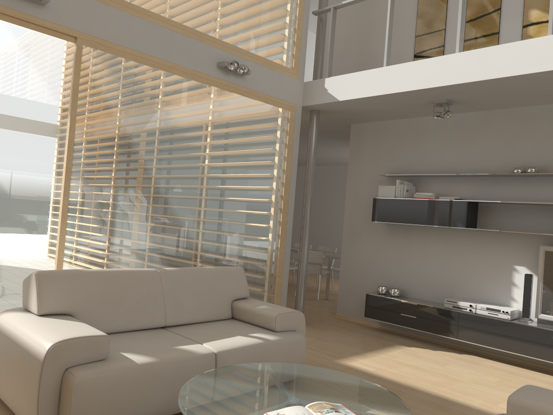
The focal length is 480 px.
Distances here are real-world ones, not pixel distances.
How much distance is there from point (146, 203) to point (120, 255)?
0.53 m

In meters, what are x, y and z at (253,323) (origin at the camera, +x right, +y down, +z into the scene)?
(-0.18, 0.93, 3.85)

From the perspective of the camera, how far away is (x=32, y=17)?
145 inches

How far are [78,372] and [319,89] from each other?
4.22 m

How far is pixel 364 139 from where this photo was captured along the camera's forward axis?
654 centimetres

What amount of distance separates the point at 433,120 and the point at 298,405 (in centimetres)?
439

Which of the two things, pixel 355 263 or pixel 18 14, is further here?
pixel 355 263

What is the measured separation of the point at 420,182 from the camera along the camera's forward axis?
233 inches

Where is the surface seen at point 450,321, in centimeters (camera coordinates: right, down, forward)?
(189, 124, 522)

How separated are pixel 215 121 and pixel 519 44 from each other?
9.53 ft

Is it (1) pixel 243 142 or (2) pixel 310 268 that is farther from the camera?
(2) pixel 310 268

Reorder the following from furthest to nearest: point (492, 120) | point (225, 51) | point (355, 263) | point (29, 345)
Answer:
1. point (355, 263)
2. point (492, 120)
3. point (225, 51)
4. point (29, 345)

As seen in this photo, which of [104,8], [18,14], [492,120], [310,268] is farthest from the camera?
[310,268]

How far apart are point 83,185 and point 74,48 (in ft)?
3.69

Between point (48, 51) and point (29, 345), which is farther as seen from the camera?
point (48, 51)

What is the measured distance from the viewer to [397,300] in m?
5.68

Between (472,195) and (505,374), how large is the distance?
6.35 feet

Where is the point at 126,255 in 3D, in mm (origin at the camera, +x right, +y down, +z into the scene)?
(-1352, 436, 4320)

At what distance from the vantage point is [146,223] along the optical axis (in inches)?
175

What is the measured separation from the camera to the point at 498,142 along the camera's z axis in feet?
17.3

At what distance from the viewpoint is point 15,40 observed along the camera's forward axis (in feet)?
11.9

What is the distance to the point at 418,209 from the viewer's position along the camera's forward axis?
558cm

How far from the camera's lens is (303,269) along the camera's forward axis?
19.6 feet
